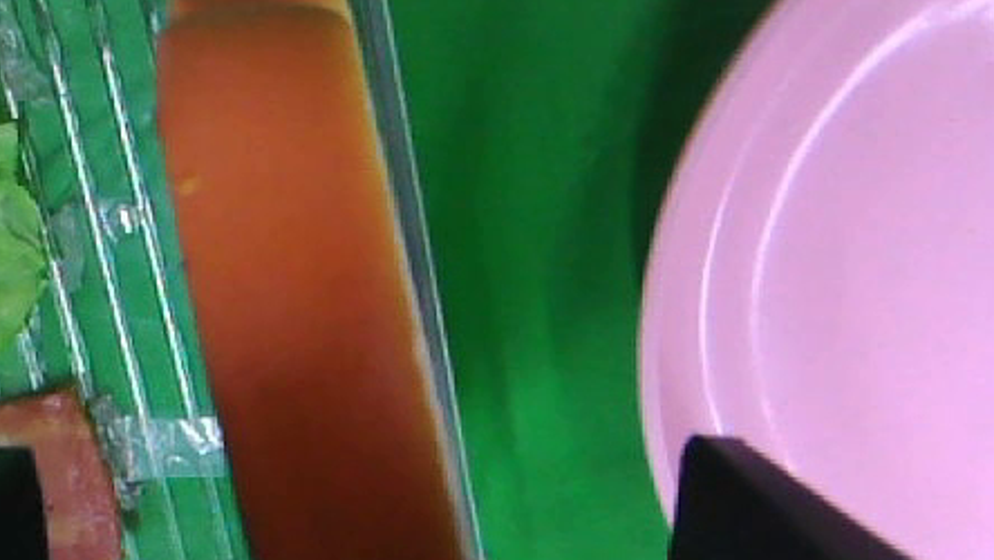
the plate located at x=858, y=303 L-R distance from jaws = right by 101 mm
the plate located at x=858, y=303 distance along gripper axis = 98 mm
